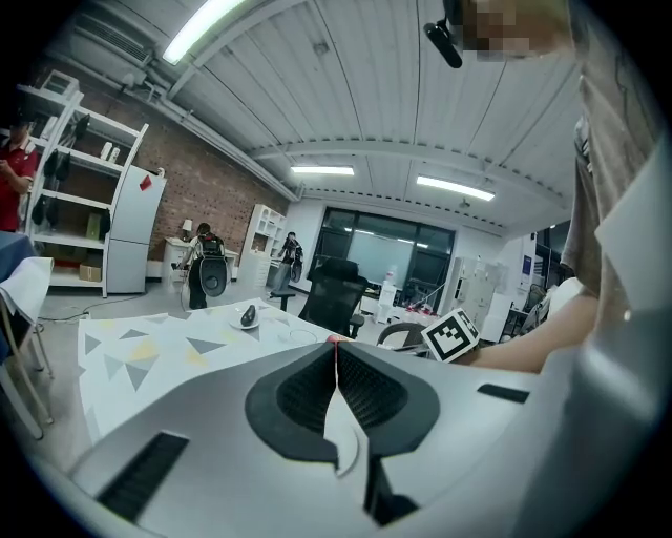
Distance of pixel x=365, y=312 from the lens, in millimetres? 3667mm from the camera.
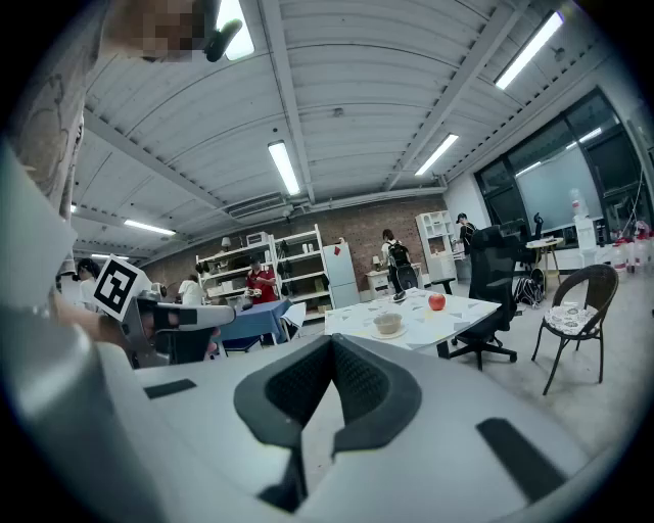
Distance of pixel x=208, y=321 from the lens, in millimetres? 165mm from the camera.
